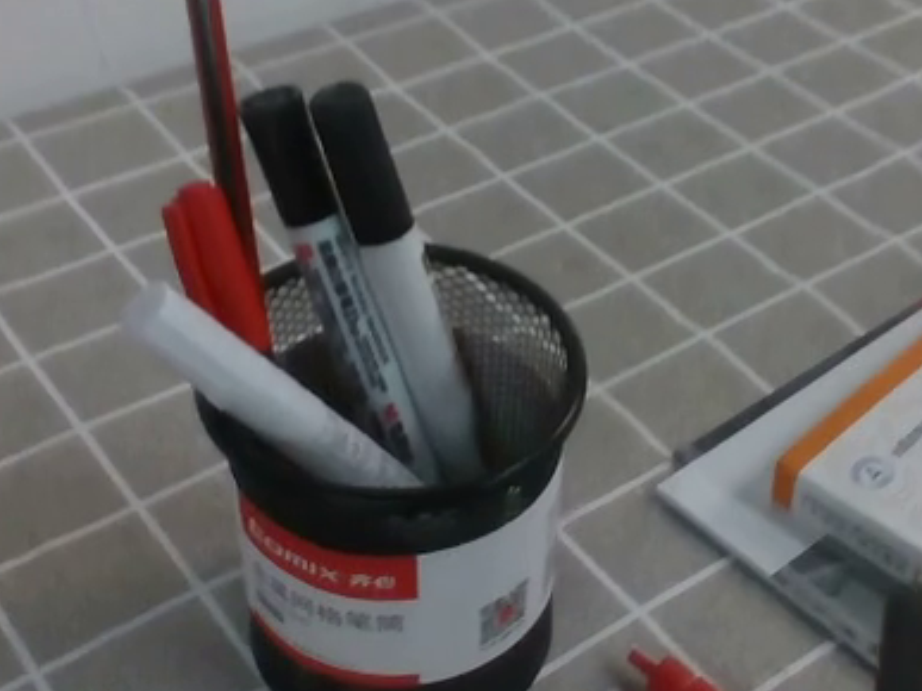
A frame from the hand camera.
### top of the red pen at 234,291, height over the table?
about 13.1 cm

